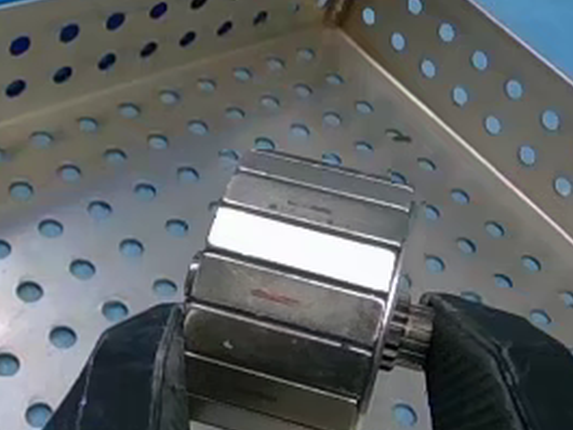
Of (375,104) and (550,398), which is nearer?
(550,398)

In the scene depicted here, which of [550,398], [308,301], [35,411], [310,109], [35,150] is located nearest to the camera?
[550,398]

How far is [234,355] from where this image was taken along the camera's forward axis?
101 mm

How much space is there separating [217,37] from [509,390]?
0.21m

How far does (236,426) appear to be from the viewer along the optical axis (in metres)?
0.11

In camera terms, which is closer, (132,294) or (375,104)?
(132,294)

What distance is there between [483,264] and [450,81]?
6.4 centimetres

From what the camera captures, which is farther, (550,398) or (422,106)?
(422,106)

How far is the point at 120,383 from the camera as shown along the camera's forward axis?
0.251 ft

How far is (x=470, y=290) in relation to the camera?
0.24 meters

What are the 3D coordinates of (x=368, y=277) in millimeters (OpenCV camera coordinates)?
(9, 7, 98)

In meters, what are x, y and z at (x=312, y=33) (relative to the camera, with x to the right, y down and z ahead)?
(0.009, -0.062, 0.301)

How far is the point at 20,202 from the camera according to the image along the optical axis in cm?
21.6

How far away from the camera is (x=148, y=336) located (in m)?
0.09

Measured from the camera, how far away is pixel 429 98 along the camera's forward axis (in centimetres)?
28.9

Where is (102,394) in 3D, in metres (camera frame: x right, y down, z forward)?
(-0.016, 0.016, 0.075)

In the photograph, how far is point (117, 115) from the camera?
0.811ft

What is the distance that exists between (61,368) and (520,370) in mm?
133

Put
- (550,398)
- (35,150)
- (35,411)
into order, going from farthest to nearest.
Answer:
(35,150), (35,411), (550,398)

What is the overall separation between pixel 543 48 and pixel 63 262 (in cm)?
22.3

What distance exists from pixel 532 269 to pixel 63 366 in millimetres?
141

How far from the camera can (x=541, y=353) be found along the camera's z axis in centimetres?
8.1
